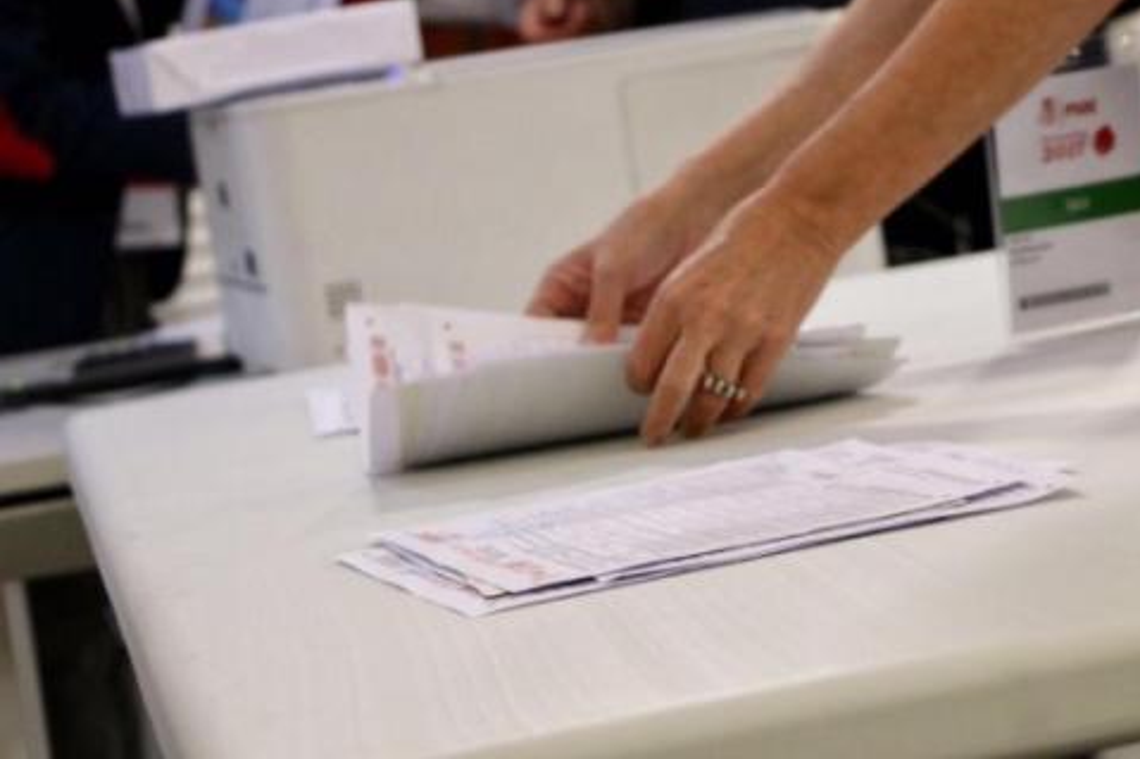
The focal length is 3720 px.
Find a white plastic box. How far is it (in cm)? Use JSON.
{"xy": [465, 174], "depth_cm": 226.9}
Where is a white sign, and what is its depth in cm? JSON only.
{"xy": [1076, 201], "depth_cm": 176.8}
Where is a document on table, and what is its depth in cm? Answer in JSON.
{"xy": [696, 519], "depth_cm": 135.9}
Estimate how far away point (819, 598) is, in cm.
123.1
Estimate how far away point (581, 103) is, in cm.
229.5
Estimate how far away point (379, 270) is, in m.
2.252
